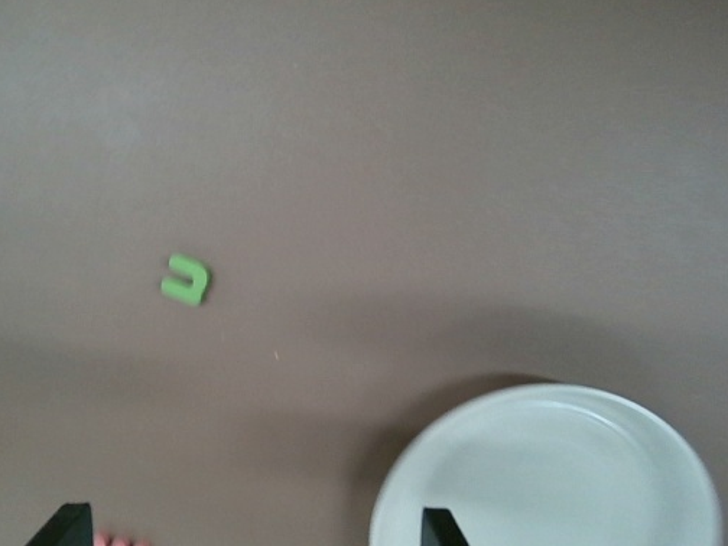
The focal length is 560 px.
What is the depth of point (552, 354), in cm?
32.6
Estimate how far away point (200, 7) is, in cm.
30.0
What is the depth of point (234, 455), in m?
0.346
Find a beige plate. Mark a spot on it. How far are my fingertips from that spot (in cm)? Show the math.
Where the fingertips would meet: pixel (261, 520), depth: about 16.4 cm
Beige plate: pixel (556, 503), depth: about 33.8 cm
Ahead = object depth - fingertip depth = 33.8 - 16.4 = 17.4 cm
Right of the fingertips: about 16.8 cm
Down from the fingertips: about 5.4 cm
Distance = sqrt(ahead^2 + right^2 + down^2) = sqrt(17.4^2 + 16.8^2 + 5.4^2) = 24.8 cm
